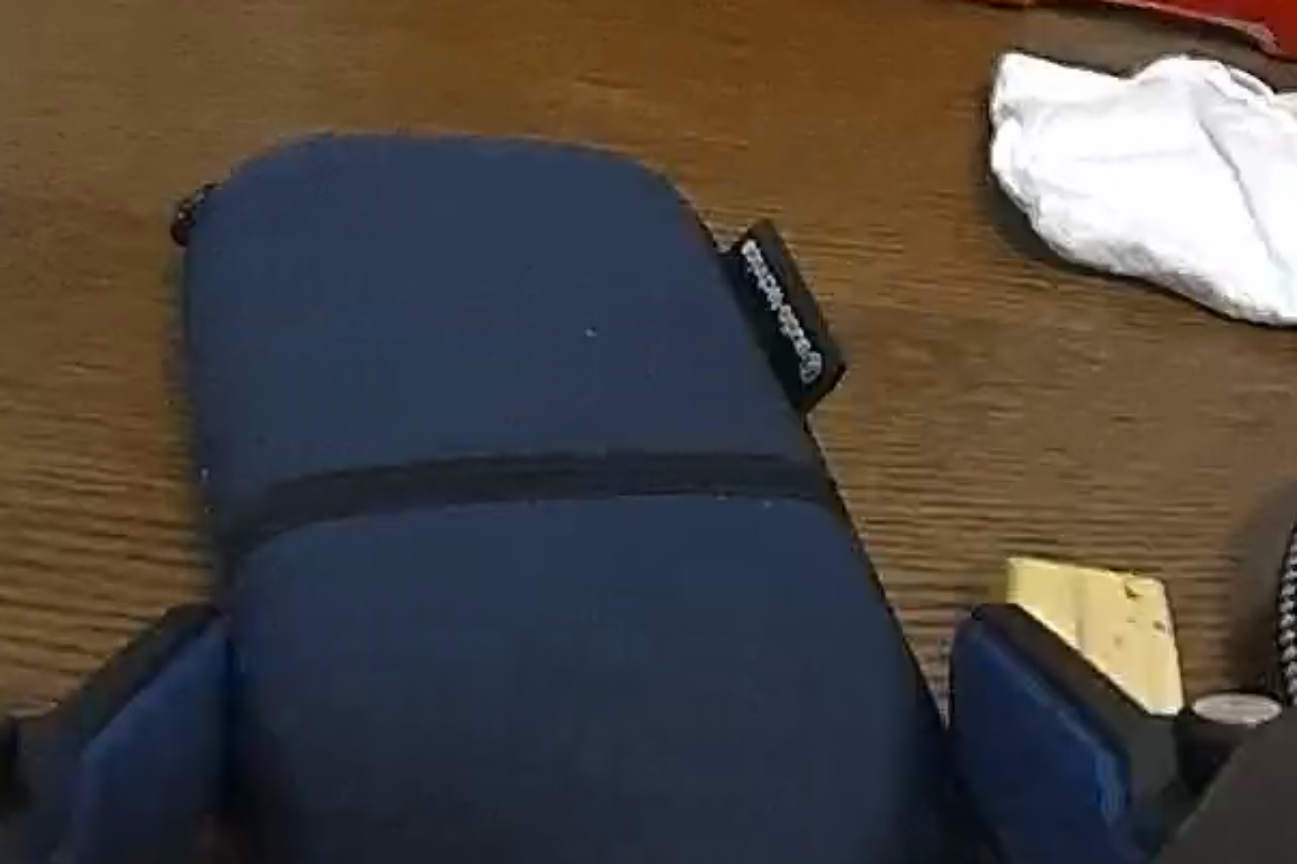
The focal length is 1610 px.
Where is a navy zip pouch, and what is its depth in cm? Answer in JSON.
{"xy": [591, 770], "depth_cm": 13.4}
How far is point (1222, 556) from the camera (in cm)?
20.7
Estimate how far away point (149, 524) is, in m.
0.185
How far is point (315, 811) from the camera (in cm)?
12.9
